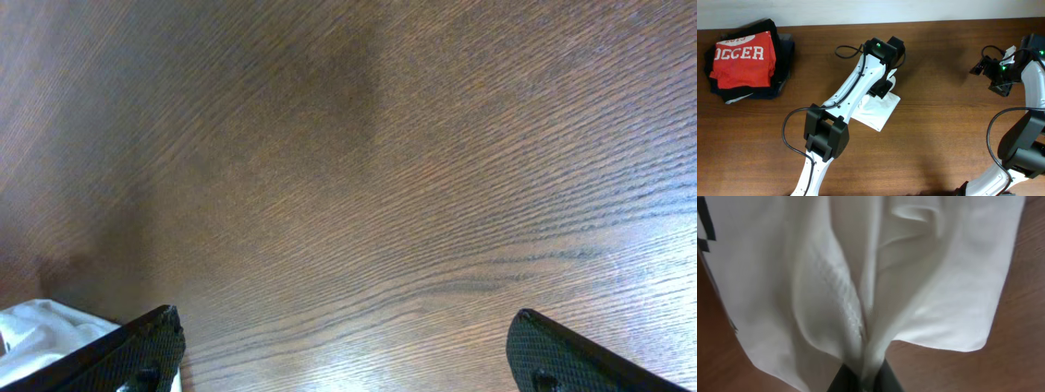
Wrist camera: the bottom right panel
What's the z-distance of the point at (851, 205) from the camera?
16.0 centimetres

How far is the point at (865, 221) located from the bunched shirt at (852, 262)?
3.0 centimetres

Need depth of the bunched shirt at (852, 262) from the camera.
17.3 centimetres

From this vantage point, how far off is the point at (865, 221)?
16.1 centimetres

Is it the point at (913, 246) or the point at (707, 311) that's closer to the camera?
the point at (913, 246)

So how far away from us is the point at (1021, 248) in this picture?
16.9 centimetres

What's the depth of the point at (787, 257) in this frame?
18.5 centimetres

